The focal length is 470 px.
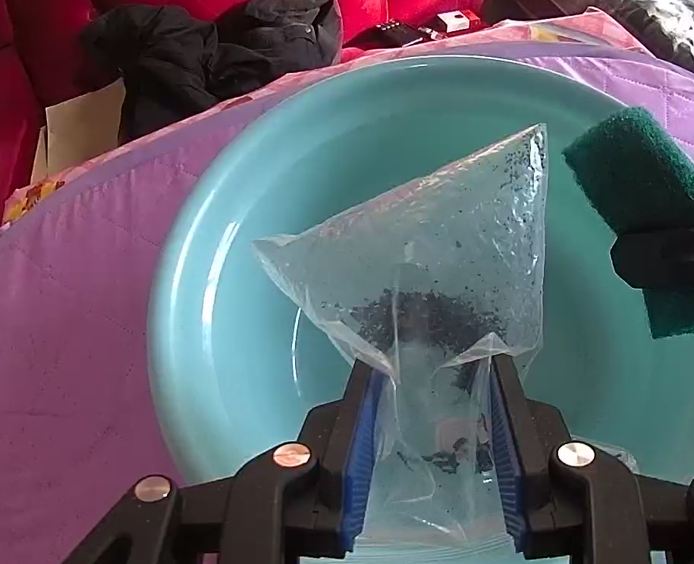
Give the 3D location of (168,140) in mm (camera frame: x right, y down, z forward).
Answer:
(-153, -113, 357)

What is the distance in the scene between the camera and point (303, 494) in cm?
7.8

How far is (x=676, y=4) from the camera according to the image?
721 millimetres

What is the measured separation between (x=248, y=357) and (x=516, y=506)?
0.165m

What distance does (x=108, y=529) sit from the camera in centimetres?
6.3

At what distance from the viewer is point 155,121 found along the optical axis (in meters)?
0.715

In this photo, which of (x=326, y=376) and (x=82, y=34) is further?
(x=82, y=34)

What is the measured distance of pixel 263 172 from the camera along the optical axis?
0.228 metres

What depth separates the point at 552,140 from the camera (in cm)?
23.2

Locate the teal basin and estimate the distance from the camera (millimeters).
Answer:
[196,328], 193 millimeters

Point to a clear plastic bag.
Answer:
(438, 253)

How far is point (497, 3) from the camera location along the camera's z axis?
1077mm

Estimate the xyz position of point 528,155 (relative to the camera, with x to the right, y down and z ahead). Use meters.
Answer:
(0.048, -0.034, 0.116)

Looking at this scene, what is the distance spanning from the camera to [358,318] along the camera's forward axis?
0.124 m

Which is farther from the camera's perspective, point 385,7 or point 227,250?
point 385,7

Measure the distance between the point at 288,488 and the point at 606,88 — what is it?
0.401 meters

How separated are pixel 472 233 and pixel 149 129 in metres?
0.733

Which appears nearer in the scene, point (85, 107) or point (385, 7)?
point (85, 107)

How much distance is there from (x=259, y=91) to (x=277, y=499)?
0.414m
